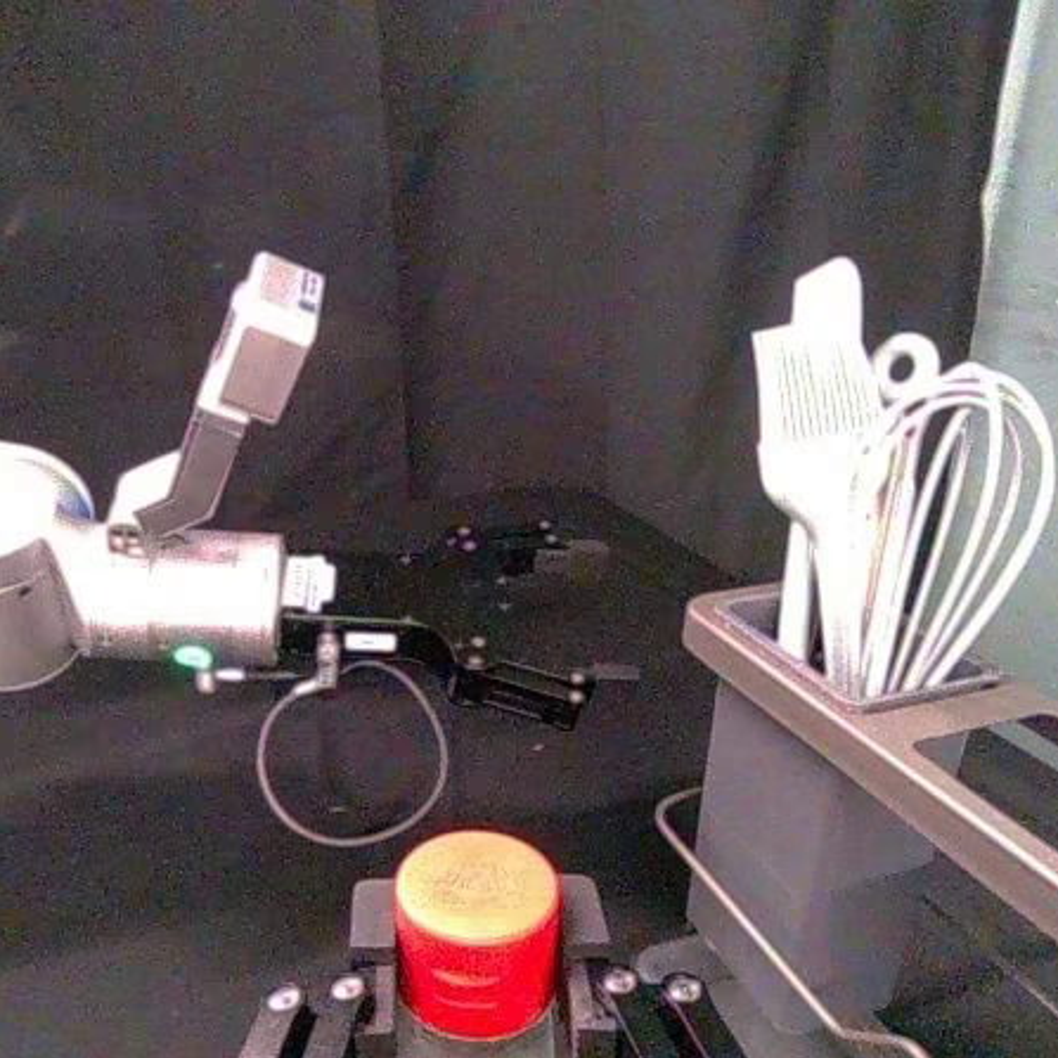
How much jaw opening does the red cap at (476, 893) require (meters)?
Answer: Approximately 0.024 m
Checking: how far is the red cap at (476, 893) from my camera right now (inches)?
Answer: Approximately 5.6 in
